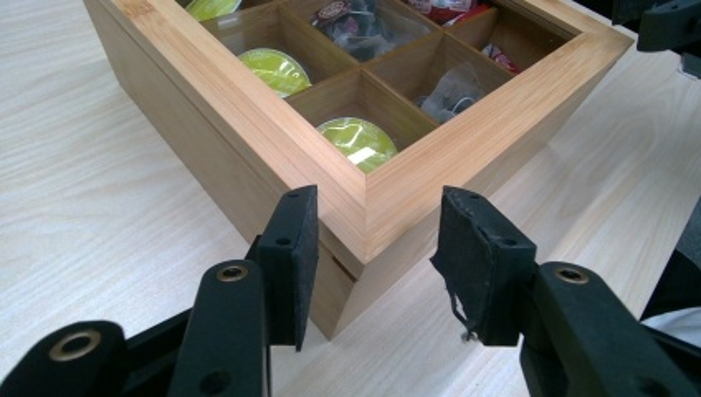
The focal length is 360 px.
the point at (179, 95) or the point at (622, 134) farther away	point at (622, 134)
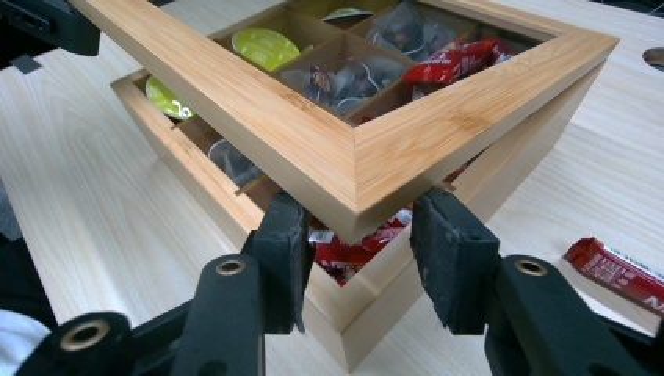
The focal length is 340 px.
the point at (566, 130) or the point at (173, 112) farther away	point at (566, 130)
